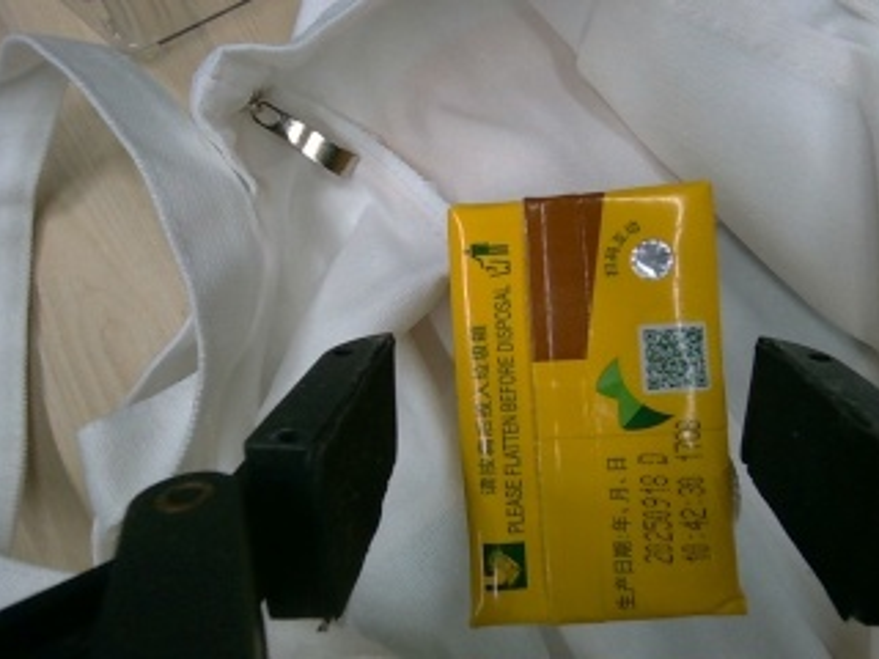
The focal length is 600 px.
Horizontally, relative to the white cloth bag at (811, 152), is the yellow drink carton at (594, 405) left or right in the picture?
left
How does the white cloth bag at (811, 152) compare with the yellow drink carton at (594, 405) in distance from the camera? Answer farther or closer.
farther
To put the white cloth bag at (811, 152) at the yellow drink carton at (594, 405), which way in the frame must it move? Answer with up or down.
down
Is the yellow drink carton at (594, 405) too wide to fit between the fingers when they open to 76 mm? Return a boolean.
false
